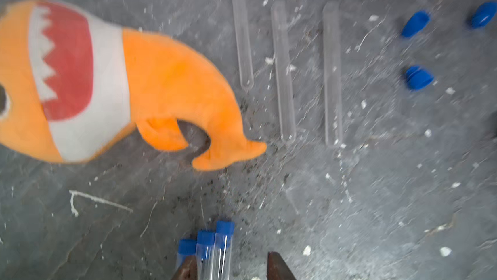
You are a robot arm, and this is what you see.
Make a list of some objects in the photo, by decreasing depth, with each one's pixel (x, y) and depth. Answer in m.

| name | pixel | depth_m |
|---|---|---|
| clear plastic test tube | [286, 112] | 0.194 |
| blue plastic cap | [420, 20] | 0.194 |
| clear plastic test tube | [333, 130] | 0.190 |
| blue plastic cap | [417, 78] | 0.187 |
| blue plastic cap | [186, 247] | 0.166 |
| blue plastic cap | [206, 238] | 0.165 |
| blue plastic cap | [227, 228] | 0.164 |

